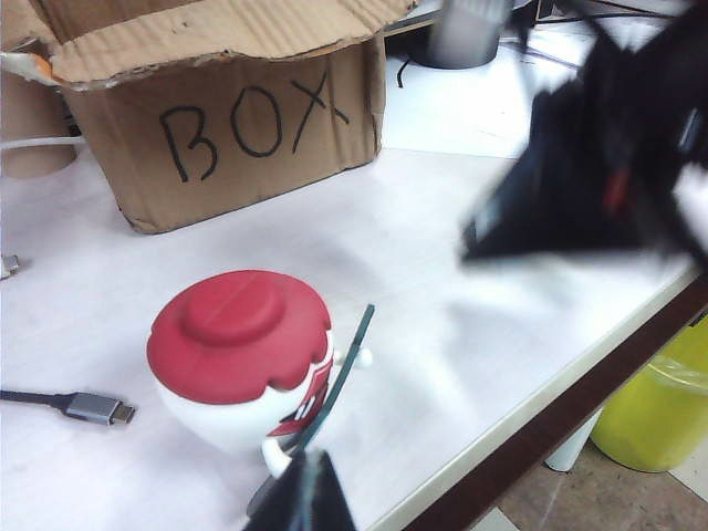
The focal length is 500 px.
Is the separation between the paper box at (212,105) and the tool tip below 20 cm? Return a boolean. false
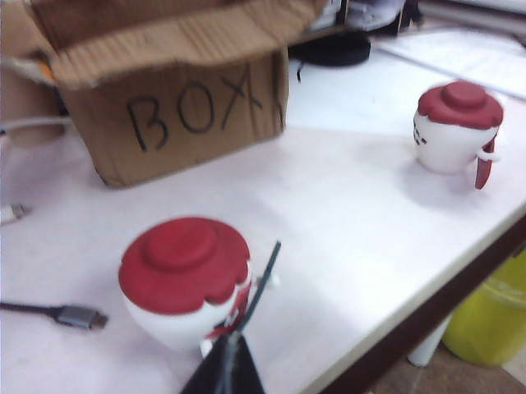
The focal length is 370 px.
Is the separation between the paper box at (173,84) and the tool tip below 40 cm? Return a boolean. true
